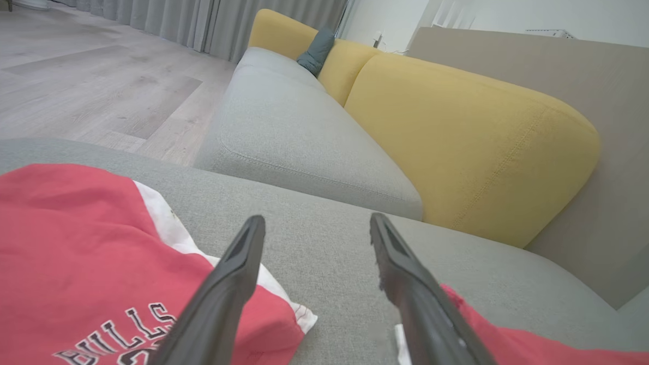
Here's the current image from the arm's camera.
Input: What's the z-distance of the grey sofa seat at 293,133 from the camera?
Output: Approx. 65cm
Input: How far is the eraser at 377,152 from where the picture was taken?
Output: There isn't an eraser in this view.
